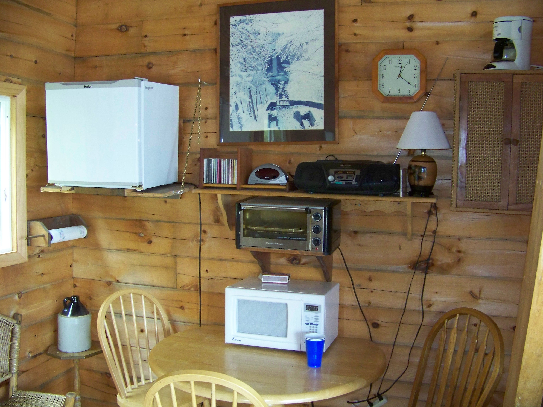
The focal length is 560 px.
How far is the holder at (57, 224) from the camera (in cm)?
312.7
